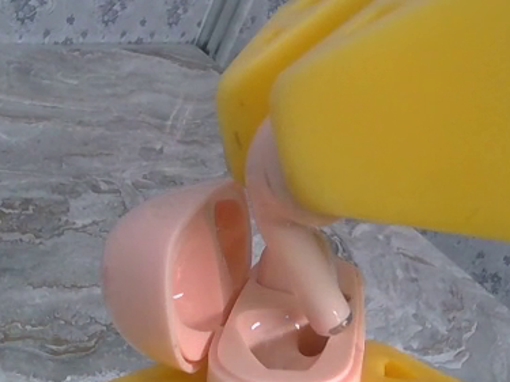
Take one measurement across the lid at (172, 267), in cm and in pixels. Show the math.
Physical size ≈ 2.6 cm
Opposite edges: (131, 344), (218, 181)
Apparent size = √((218 - 131)² + (344 - 181)²) = 185 px
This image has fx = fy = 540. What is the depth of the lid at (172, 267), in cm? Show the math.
Distance = focal length · physical size / apparent size = 540 · 2.6 / 185 = 7.6 cm
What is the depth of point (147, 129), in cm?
56.1
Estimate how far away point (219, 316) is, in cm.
7.7
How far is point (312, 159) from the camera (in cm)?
5.9
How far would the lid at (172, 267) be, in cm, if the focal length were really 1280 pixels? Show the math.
Distance = focal length · physical size / apparent size = 1280 · 2.6 / 185 = 18.0 cm
